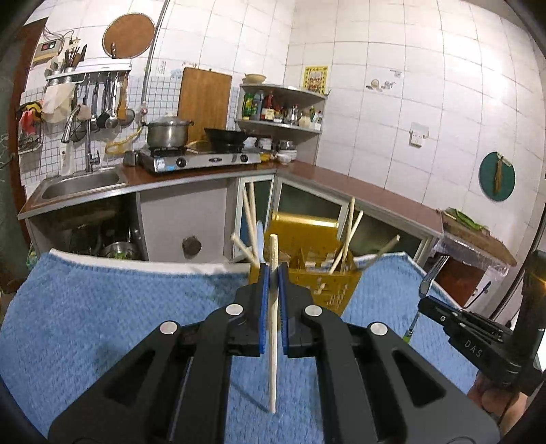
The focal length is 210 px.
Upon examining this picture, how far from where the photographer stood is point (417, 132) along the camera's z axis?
1.194m

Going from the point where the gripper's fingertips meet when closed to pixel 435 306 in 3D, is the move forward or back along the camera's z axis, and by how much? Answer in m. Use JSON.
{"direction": "forward", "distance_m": 0.025}

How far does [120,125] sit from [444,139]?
2.194 m

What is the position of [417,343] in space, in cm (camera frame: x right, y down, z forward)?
(27.8, 24.1, 27.9)

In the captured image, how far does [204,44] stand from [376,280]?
5.905ft

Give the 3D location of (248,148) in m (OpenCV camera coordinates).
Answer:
(-0.188, -0.530, 1.547)

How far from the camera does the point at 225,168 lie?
1178 mm

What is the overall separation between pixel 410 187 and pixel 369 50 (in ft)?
3.956

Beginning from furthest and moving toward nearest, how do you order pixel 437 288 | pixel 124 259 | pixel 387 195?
pixel 387 195
pixel 124 259
pixel 437 288

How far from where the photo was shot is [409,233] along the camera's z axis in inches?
35.80

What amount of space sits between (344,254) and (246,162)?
42.92 inches

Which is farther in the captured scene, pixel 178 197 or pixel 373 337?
pixel 178 197

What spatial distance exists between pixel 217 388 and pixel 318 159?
1934 millimetres

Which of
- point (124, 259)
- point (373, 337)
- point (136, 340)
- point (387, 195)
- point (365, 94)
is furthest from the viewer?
point (365, 94)

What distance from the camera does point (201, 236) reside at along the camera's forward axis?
4.096 ft

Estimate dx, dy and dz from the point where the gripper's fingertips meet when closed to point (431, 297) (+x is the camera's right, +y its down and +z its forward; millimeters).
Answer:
(178, 54, 44)

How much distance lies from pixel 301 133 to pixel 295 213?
851mm

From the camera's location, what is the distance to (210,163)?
1102 millimetres

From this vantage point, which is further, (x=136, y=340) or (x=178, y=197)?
(x=178, y=197)

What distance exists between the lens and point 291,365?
0.816ft

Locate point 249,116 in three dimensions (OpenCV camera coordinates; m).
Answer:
(-0.197, -0.866, 1.658)

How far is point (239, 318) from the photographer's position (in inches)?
2.89

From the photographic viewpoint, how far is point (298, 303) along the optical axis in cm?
8.5

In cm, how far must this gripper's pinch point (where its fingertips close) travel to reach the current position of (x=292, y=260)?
21.4

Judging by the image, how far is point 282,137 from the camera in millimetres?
1904

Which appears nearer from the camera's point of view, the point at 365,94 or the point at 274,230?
the point at 274,230

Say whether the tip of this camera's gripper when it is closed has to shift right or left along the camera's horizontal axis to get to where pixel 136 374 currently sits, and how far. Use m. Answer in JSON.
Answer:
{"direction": "left", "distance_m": 0.042}
